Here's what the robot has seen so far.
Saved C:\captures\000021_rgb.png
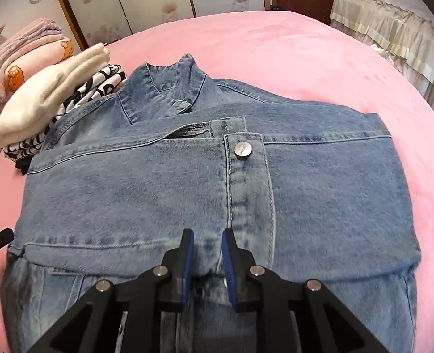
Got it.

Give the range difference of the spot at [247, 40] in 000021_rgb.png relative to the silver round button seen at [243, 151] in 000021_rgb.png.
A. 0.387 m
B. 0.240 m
B
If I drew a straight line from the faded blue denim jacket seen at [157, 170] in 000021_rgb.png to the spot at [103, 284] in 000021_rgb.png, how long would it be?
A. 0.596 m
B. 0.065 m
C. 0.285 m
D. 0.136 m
D
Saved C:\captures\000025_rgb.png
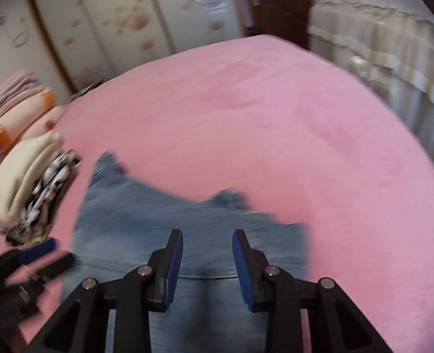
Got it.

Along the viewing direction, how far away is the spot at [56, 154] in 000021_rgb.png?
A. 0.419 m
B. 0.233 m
B
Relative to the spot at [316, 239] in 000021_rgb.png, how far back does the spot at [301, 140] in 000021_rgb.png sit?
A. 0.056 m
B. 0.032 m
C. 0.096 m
A
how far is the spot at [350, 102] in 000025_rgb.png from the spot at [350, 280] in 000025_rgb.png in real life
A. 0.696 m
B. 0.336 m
B
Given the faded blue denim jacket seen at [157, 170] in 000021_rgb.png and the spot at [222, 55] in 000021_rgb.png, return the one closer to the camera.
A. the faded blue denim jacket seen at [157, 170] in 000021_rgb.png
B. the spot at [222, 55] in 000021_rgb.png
A
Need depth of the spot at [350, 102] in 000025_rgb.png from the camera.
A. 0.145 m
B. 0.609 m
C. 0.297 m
C
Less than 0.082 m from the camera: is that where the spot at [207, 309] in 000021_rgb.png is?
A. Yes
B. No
B
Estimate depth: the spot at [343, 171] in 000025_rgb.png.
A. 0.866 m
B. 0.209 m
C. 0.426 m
B
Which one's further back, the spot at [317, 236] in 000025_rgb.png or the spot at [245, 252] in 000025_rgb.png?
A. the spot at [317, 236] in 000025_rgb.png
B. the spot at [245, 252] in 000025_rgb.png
A
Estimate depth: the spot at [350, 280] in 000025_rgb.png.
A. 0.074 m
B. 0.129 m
B
